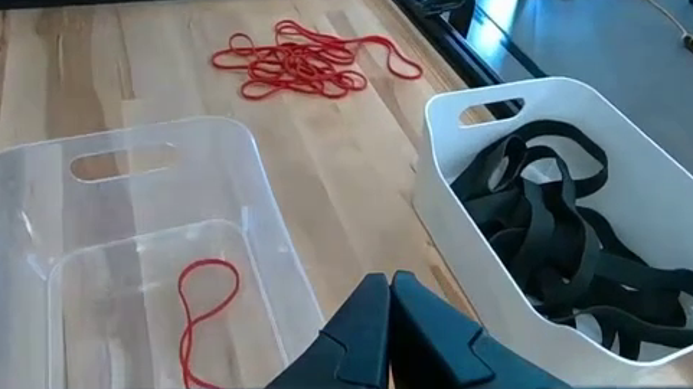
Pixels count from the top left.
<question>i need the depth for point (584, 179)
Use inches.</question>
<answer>approx. 13.3 in</answer>
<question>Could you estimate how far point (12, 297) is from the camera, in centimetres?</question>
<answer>approx. 25.9 cm</answer>
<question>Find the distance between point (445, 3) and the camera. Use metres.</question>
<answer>approx. 0.532 m</answer>
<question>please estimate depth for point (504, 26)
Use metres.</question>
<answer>approx. 2.533 m</answer>
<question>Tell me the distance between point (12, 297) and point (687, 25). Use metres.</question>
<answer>approx. 3.555 m</answer>
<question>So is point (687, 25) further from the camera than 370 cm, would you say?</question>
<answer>no</answer>
